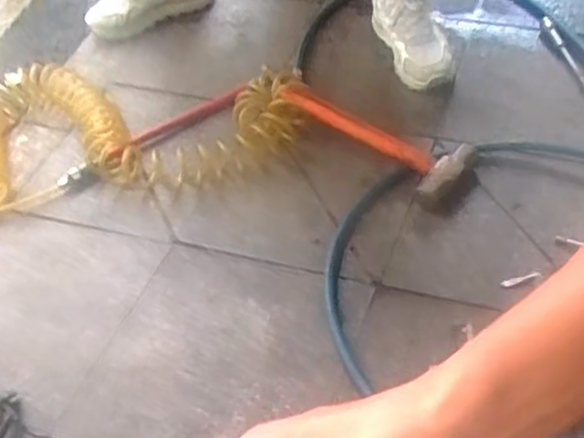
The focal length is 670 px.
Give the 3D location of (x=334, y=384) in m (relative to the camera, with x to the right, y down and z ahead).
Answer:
(0.050, 0.192, 0.774)

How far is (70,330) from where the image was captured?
2.937 feet

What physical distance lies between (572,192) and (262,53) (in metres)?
0.63

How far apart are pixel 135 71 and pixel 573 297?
1063 millimetres

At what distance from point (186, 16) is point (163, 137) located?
13.68 inches

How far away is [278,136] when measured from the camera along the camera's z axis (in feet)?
3.36

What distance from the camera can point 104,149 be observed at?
3.445 feet

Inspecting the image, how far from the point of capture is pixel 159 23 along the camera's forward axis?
4.270 feet

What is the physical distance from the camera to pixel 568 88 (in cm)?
102.7

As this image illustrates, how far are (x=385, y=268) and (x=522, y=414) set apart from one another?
592mm

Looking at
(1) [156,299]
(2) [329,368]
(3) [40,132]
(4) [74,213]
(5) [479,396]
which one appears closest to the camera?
(5) [479,396]

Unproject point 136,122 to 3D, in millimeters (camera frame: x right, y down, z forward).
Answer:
(-254, -159, 1156)

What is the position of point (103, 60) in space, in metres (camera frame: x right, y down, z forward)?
(-0.332, -0.282, 1.259)

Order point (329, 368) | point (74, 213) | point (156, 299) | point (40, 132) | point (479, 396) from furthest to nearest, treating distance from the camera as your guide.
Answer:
point (40, 132) → point (74, 213) → point (156, 299) → point (329, 368) → point (479, 396)

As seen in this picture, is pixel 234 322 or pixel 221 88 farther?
pixel 221 88

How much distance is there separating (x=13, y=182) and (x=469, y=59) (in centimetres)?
75.5

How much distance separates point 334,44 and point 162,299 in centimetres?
55.8

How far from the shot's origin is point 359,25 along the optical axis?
46.49 inches

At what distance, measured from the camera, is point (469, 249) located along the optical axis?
34.48 inches

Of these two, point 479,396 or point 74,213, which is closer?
point 479,396

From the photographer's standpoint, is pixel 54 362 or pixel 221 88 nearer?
pixel 54 362

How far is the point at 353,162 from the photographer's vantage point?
1.05m

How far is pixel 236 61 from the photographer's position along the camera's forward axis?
1.22m
